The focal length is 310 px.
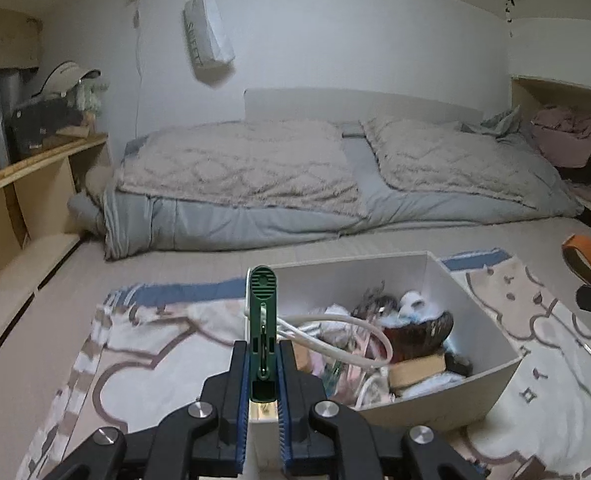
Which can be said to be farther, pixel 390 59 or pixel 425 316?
pixel 390 59

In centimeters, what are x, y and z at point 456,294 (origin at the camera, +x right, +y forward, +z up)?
(24.5, 41.1, -7.6)

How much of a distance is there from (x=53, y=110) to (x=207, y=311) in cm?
91.8

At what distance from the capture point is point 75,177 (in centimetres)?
80.9

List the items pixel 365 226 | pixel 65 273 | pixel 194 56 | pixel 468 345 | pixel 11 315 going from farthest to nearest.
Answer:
pixel 194 56 → pixel 365 226 → pixel 65 273 → pixel 11 315 → pixel 468 345

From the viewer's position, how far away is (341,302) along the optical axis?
50.0 centimetres

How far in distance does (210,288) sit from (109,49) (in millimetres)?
1074

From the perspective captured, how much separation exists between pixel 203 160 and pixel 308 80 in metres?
0.597

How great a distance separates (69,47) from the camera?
0.811 m

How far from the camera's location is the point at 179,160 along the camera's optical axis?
2.591 ft

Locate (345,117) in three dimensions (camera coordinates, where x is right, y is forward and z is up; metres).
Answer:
(0.211, 1.171, 0.502)

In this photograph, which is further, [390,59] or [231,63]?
[390,59]

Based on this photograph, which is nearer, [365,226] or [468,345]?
[468,345]

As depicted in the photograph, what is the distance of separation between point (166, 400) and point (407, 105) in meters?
1.355

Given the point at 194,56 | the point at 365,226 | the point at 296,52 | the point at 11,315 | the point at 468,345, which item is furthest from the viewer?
the point at 296,52

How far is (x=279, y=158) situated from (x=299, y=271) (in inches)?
20.61

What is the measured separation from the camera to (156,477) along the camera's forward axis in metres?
0.042

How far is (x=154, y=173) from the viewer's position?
74.7cm

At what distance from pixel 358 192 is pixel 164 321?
2.124ft

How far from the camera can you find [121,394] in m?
0.329

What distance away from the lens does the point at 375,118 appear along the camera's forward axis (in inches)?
44.11

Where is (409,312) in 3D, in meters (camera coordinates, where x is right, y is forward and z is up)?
(0.175, 0.432, -0.106)

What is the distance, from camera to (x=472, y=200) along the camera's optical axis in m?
0.917
